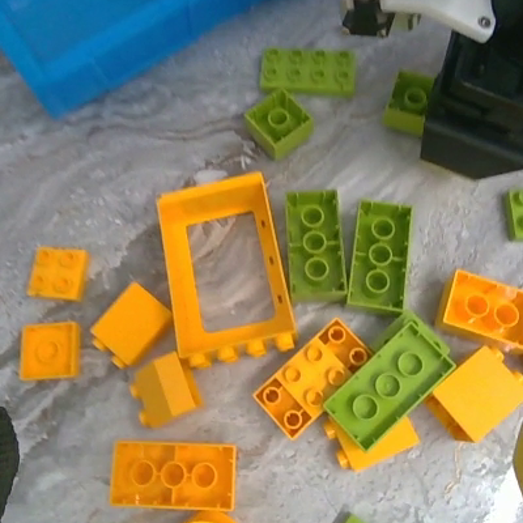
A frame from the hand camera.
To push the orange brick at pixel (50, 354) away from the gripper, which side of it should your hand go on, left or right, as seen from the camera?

right

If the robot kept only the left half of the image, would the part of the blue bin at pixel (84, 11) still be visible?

yes

